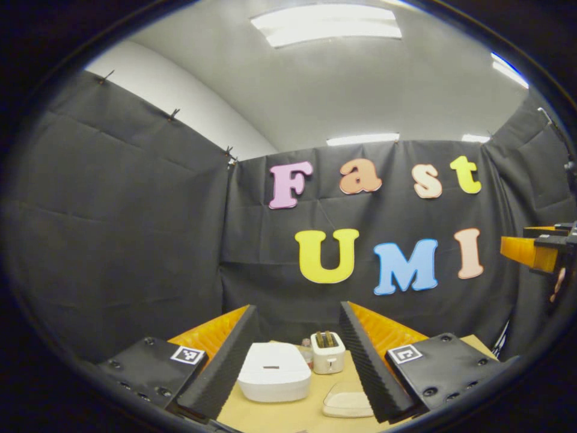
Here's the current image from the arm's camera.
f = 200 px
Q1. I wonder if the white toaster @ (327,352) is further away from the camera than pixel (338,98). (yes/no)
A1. No

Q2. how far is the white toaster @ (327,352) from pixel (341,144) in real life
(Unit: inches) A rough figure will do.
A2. 53 in

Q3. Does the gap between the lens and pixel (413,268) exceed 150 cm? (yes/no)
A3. No

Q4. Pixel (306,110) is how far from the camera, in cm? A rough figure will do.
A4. 230 cm

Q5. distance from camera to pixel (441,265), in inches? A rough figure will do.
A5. 28 in

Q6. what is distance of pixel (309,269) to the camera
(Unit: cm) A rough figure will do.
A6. 101 cm

